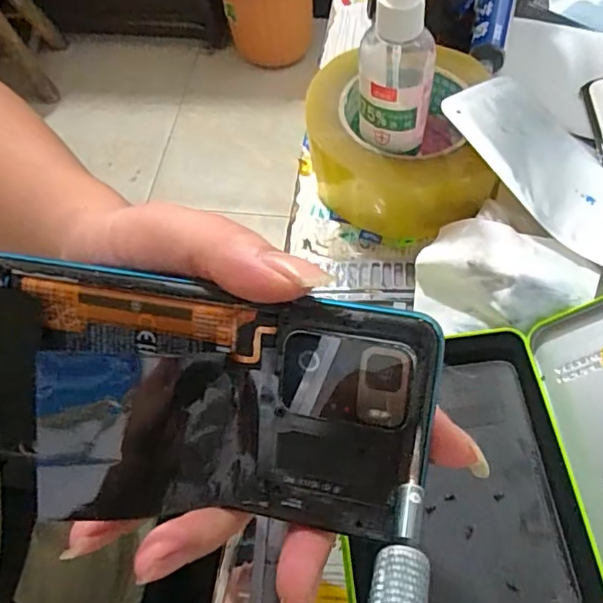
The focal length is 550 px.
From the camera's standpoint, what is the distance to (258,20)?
4.476ft

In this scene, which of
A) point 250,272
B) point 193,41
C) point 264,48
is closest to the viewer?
point 250,272

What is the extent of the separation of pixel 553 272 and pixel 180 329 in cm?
19.1

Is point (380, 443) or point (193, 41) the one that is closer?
point (380, 443)

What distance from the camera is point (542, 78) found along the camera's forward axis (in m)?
0.349

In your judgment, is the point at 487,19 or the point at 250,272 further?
the point at 487,19

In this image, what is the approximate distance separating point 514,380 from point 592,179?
141 millimetres

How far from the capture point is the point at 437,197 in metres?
0.311

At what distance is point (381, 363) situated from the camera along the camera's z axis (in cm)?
15.2

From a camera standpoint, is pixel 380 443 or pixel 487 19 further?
pixel 487 19

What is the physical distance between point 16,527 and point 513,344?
28.9 cm

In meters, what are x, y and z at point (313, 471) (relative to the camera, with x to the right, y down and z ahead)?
(0.005, 0.054, 0.169)

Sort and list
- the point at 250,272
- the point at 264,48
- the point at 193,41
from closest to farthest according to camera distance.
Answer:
the point at 250,272, the point at 264,48, the point at 193,41

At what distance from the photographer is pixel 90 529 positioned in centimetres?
17.6

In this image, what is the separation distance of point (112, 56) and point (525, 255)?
1701 millimetres

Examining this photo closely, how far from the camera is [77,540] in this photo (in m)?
0.174

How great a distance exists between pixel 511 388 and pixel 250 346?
0.146 metres

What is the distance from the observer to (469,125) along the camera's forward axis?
284 millimetres

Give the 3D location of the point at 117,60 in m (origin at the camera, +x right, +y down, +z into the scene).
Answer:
(-0.516, -0.692, 1.692)

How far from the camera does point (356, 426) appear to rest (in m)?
0.160

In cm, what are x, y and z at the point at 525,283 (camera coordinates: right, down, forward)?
(11.5, -0.8, 26.6)

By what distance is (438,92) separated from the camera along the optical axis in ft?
1.139
